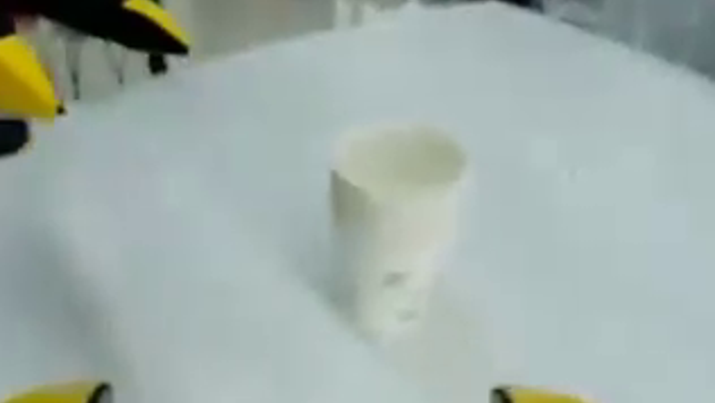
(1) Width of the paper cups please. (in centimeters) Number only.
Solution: 6.6
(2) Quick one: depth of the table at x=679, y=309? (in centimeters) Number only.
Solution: 26.2
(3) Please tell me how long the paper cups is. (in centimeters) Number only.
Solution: 12.3
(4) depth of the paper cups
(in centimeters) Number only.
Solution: 22.9
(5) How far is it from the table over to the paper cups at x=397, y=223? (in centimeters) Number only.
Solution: 24.9
